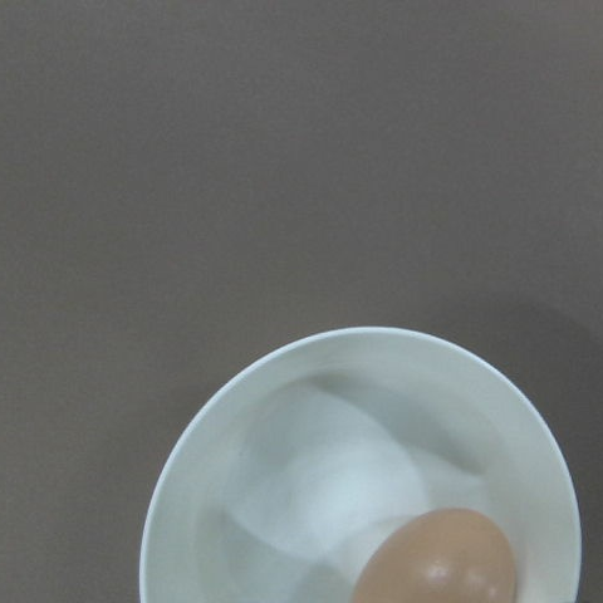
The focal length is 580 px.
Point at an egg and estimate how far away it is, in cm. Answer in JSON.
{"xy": [450, 555], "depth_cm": 16.8}
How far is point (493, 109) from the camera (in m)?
0.224
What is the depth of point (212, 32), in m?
0.209
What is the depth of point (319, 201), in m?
0.208
